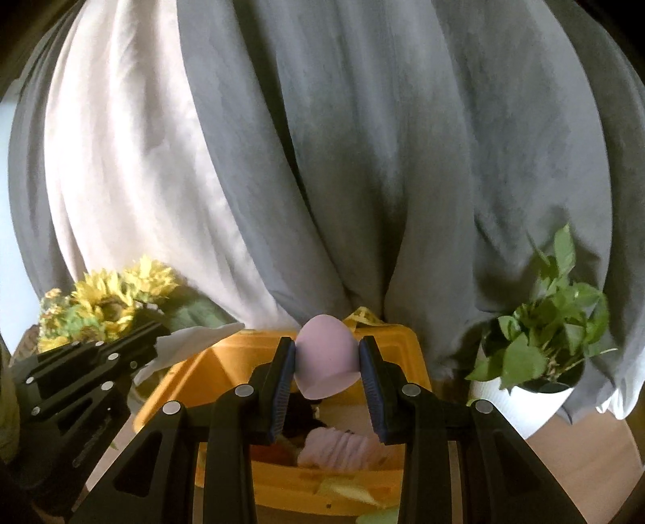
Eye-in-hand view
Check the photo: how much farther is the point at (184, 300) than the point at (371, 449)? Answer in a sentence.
The front-to-back separation from the point at (371, 449) back to the point at (184, 300) is 0.131 m.

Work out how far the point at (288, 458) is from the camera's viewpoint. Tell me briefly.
The depth of the point at (288, 458) is 0.220 m.

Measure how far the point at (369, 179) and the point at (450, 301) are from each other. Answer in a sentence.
The Euclidean distance from the point at (369, 179) to the point at (450, 301) measures 0.174 m.

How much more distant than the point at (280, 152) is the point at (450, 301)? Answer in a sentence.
The range offset of the point at (450, 301) beyond the point at (280, 152) is 0.041 m.

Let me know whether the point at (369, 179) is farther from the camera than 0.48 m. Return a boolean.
False

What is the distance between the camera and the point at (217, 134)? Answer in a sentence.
The range from the camera to the point at (217, 134) is 0.249 m.

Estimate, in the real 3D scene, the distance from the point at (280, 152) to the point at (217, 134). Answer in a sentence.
From the point at (280, 152) to the point at (217, 134) it is 0.101 m.

